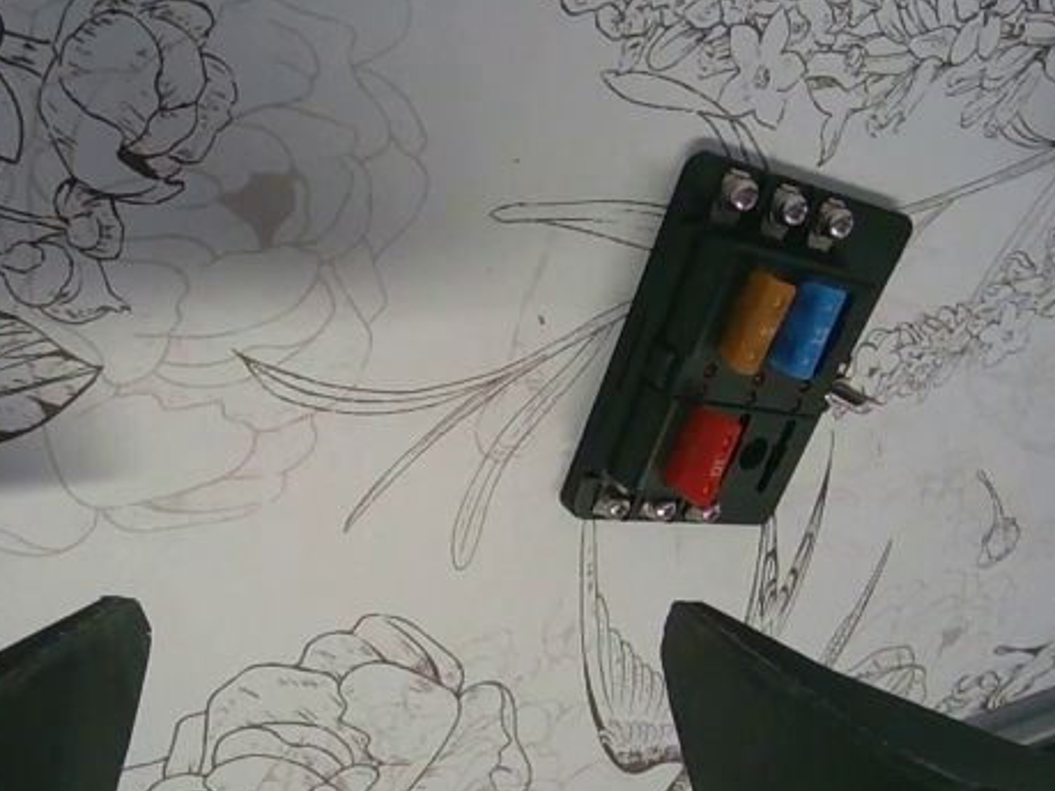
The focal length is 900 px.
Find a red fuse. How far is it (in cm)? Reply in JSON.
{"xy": [697, 461], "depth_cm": 19.1}
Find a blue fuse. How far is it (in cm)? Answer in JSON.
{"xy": [794, 355], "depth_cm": 18.6}
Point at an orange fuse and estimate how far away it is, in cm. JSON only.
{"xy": [759, 311], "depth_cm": 17.6}
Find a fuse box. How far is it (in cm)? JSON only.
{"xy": [768, 265], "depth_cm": 18.2}
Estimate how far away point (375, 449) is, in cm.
19.1
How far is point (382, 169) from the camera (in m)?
0.161
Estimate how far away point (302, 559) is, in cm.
19.7
